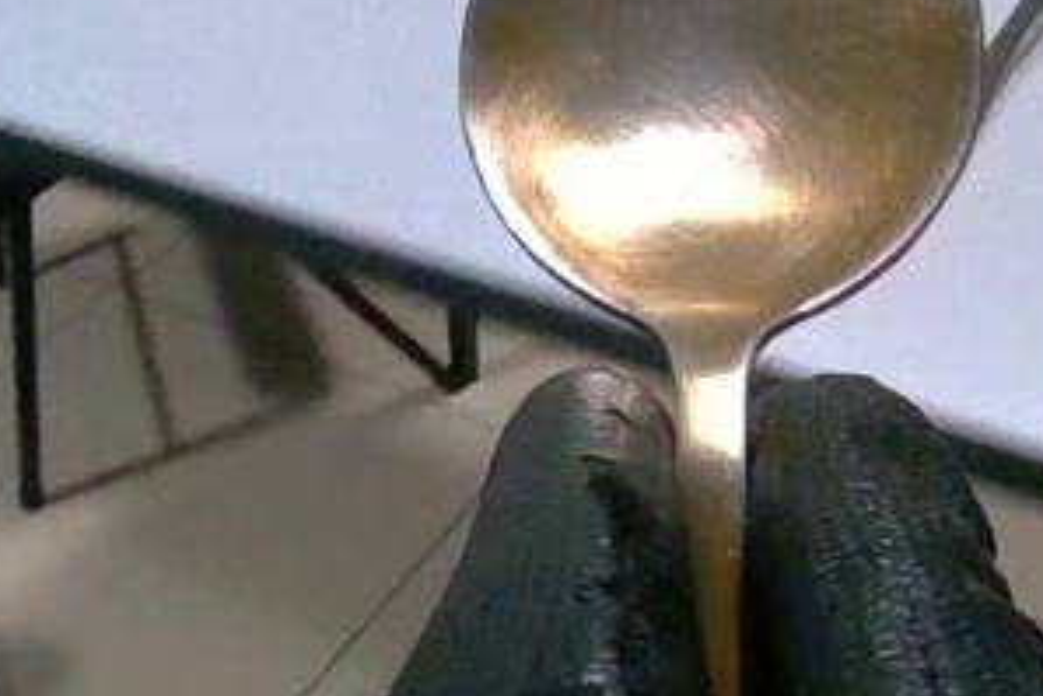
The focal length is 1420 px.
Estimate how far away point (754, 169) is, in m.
0.114
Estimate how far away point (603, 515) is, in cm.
7.4
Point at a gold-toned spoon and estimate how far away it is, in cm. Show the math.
Location: (722, 57)
Endpoints: (463, 131), (866, 282)
Size in the image = √((866 − 463)² + (282 − 131)²) = 430 px
Actual size ≈ 3.5 cm
Distance from the camera = focal length × actual size ÷ size in the image = 1420 × 3.5 ÷ 430 = 11.6 cm
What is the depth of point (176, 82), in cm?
41.2
